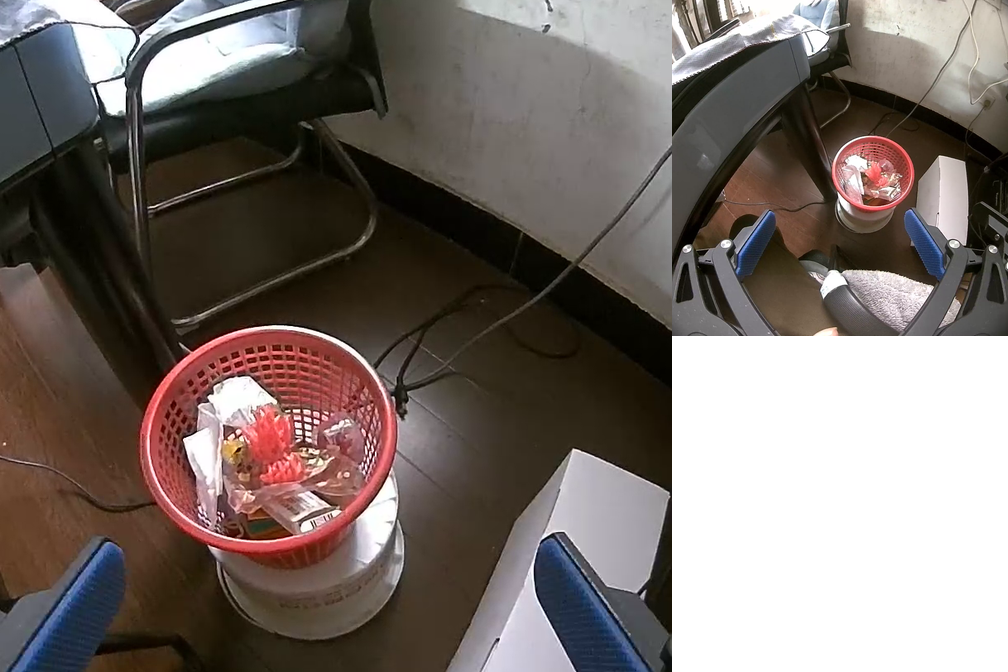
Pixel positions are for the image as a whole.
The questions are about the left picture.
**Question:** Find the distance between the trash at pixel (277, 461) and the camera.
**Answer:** Depth: 40.2 cm.

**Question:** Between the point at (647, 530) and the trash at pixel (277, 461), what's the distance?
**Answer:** Roughly 41.3 cm.

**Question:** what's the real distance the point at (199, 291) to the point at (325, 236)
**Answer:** Straight line: 32.5 cm.

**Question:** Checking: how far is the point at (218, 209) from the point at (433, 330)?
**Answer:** Looks like 66.0 cm.

